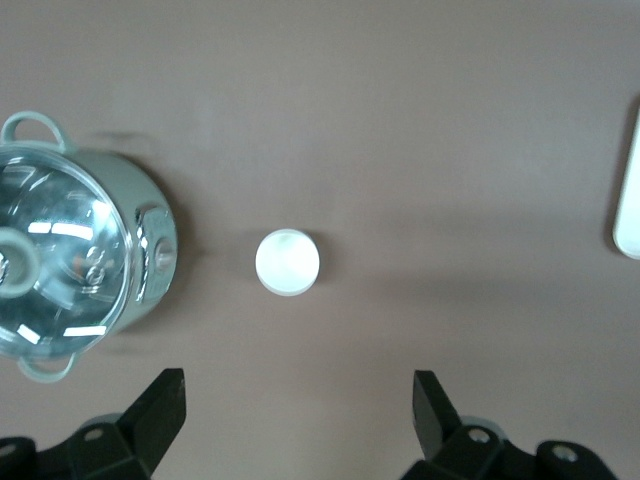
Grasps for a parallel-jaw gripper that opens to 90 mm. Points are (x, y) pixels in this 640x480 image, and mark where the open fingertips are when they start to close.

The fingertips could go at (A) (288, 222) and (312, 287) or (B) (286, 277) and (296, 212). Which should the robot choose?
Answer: A

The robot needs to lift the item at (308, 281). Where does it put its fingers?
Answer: [[261, 238], [325, 263]]

